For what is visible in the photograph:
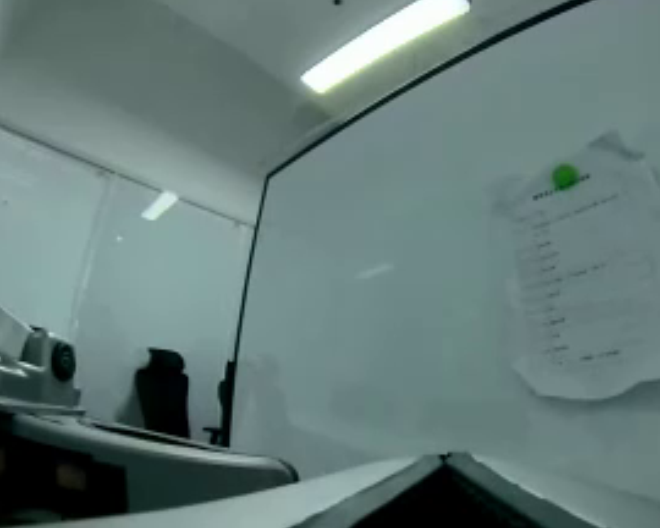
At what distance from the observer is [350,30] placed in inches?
110.51

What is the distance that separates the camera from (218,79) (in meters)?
3.506

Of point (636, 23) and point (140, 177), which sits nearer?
point (636, 23)

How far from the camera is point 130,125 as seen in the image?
9.956 feet

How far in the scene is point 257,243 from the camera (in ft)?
3.701

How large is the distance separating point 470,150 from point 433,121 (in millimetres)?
128

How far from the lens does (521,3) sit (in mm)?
2048

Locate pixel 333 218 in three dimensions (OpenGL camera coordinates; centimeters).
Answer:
(0.6, 9.7, -80.3)

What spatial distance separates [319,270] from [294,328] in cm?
14.2

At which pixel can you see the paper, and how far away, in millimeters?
(595, 272), 327 millimeters

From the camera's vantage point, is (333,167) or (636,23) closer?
(636,23)

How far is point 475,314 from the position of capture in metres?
0.448

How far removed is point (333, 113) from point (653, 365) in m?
4.037

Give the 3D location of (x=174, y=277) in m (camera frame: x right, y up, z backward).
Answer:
(-1.291, -0.104, -3.140)

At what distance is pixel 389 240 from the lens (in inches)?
24.88

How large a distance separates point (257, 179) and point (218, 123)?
64.3 centimetres

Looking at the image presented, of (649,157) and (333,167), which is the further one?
(333,167)

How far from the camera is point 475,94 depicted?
1.823 ft
